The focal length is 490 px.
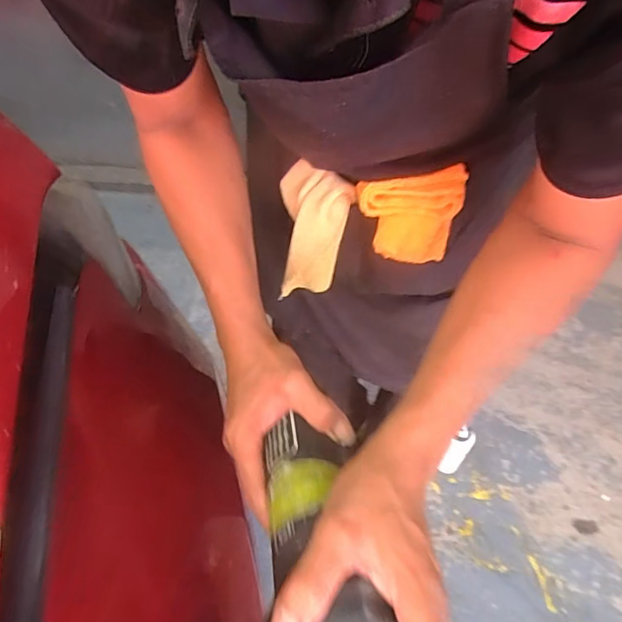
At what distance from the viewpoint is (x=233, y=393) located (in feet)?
1.267

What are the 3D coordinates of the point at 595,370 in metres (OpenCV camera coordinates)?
(0.859, 0.180, 1.465)

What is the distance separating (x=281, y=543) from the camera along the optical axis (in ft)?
0.990

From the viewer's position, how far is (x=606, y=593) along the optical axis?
1.087m

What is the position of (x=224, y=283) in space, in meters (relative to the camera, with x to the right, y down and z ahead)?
(-0.075, -0.024, 0.423)

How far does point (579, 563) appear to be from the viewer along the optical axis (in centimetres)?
111.7

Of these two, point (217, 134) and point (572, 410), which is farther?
point (572, 410)

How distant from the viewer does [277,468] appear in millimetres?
345

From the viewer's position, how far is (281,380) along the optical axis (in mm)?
373

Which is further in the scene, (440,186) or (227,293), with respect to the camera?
(440,186)

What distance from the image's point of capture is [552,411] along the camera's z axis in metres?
1.351

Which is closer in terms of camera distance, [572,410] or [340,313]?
[340,313]

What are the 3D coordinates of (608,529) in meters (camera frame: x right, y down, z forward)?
(0.726, 0.533, 1.185)

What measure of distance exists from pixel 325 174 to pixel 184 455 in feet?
1.080

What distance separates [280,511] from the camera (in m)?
0.318

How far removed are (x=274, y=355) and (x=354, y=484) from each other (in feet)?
0.443

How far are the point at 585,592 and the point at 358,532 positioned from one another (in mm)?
1132

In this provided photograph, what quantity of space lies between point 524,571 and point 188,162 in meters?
1.160

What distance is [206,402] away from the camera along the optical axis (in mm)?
562

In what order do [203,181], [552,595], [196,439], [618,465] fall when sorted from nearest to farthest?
[203,181] < [196,439] < [552,595] < [618,465]

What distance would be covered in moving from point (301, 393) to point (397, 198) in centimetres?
23.0

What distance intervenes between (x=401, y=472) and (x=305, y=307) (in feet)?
1.368

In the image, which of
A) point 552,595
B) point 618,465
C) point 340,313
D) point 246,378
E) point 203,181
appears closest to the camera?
point 246,378
